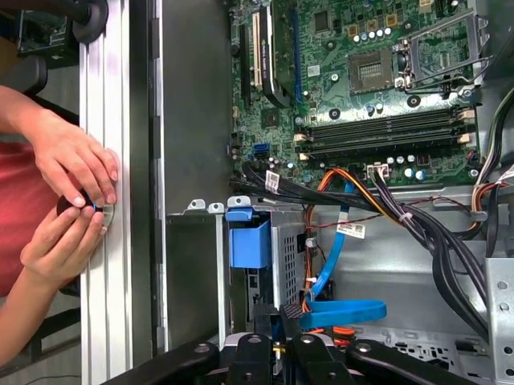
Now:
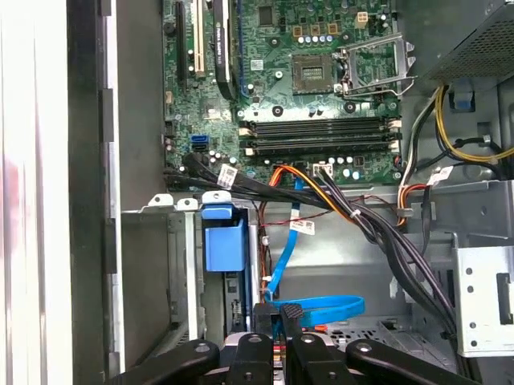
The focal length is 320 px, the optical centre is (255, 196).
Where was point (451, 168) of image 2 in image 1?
out of view
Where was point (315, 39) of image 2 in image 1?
[371, 35]
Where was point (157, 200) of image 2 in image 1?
[194, 204]
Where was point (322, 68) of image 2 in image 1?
[381, 64]
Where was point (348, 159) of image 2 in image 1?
[410, 157]
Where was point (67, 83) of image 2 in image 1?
[129, 115]
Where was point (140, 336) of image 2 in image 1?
[198, 320]
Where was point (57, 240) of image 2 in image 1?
hidden
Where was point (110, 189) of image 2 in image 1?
[158, 196]
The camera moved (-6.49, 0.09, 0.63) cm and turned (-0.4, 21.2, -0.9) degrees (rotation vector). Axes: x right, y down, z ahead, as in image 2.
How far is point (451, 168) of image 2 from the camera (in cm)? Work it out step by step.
In image 1: out of view, so can't triangulate
Estimated depth ≈ 24.6 cm
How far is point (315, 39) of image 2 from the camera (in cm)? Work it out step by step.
In image 1: (371, 35)
Lens distortion: small
Without the rotation = (371, 35) rotated by (0.4, -21.2, 0.9) degrees = (250, 43)
Shift in x = 250 − 315 = -65 px
Pixels from centre = 250 − 255 = -5 px
Depth = (focal length × move right − pixels from centre × move ahead) ÷ shift = (320 × (-6.49) − (-5) × 0.63) ÷ (-65) = (-2076.8 − (-3.15)) ÷ (-65) = -2073.65 ÷ (-65) = 31.9 cm
